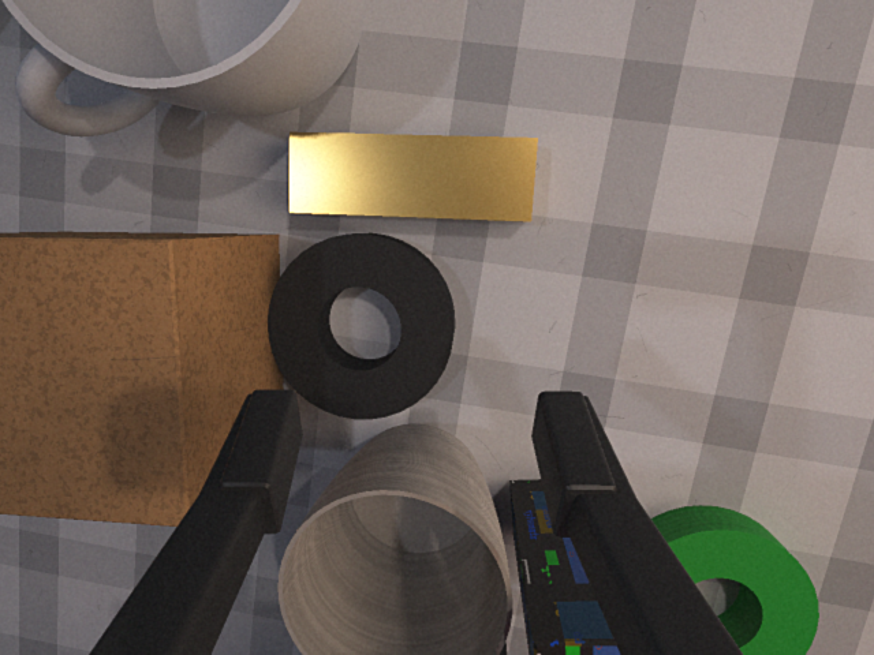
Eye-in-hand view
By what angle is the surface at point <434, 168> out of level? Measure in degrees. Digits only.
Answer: 0
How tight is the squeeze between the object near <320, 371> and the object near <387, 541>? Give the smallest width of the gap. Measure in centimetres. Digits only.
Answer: 0.7
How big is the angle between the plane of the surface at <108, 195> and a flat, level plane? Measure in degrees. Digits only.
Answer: 0
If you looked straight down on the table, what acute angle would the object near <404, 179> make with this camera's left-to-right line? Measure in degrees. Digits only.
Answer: 3
